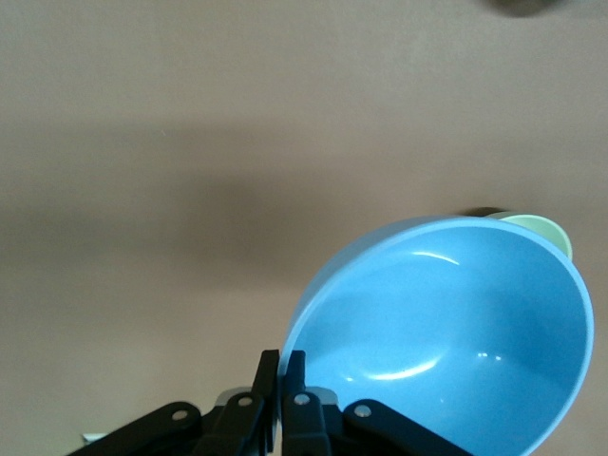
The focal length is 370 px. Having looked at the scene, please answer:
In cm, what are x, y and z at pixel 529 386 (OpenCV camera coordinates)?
(9.5, 6.6, 15.5)

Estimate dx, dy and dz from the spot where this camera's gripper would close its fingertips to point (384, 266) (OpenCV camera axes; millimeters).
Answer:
(45, -47, 2)

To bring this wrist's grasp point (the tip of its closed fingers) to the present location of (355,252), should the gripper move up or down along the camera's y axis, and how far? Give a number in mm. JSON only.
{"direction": "up", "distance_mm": 55}

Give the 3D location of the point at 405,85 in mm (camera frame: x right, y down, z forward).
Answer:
(100, -150, 373)

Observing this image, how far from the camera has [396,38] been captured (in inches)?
13.99

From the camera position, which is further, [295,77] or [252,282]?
[252,282]

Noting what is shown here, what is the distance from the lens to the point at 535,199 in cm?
43.0

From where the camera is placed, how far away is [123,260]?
44.2 centimetres

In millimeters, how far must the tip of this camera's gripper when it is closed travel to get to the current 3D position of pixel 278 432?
134

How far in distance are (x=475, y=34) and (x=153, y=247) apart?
16.30 inches

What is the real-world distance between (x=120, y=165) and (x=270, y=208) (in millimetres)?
168

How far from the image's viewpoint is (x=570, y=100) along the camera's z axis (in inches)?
15.17

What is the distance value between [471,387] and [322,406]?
0.287 ft

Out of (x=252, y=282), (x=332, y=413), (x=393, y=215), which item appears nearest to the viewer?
(x=332, y=413)

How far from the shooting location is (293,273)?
1.504ft

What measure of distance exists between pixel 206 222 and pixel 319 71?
20.6 cm

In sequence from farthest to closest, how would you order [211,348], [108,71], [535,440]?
[211,348] > [108,71] > [535,440]

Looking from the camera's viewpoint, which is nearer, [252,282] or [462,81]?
[462,81]

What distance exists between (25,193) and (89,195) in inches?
2.74

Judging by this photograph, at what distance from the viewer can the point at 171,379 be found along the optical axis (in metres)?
0.522

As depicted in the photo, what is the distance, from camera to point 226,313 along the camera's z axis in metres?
0.479

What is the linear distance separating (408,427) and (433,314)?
0.081 meters

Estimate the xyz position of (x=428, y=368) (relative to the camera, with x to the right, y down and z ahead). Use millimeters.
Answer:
(59, 66, 179)

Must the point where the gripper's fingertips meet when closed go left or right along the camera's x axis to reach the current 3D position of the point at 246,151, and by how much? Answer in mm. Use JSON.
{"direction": "left", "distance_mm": 54}

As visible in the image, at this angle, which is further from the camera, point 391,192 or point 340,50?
point 391,192

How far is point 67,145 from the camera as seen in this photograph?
38.5 centimetres

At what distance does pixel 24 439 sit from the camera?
0.558m
